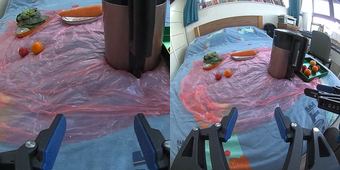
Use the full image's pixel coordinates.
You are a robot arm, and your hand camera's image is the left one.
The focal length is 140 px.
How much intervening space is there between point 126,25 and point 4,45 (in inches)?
20.53

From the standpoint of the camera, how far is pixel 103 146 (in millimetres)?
213

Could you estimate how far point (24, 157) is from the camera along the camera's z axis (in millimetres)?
68

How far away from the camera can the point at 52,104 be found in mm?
286

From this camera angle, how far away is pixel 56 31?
0.49m

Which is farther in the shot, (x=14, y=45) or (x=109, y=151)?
(x=14, y=45)

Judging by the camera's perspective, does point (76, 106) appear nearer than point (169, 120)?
No

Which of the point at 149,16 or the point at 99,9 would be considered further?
the point at 99,9

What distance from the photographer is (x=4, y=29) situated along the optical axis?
724 mm

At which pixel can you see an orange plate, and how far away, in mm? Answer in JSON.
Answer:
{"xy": [22, 31], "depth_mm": 580}

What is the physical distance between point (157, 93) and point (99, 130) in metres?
0.13

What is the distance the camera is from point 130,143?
0.21 meters

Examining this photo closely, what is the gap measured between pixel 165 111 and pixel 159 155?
18.3cm

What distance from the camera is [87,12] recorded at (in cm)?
51.1

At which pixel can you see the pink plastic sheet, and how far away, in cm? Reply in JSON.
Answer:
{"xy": [62, 81], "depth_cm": 32.2}

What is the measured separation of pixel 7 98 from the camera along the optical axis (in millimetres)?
327

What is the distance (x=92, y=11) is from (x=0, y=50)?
15.95 inches

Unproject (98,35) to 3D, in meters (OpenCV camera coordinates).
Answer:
(0.039, -0.148, 0.410)

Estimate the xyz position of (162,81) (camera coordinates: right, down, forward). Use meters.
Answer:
(0.154, -0.006, 0.254)

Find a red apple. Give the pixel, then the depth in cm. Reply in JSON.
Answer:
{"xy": [23, 51], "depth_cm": 44.2}
